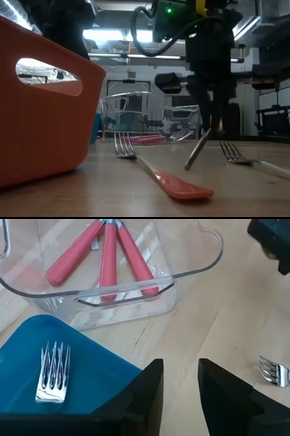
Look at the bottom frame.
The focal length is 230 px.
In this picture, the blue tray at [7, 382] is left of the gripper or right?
left

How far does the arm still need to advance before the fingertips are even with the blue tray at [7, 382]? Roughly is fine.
7 cm

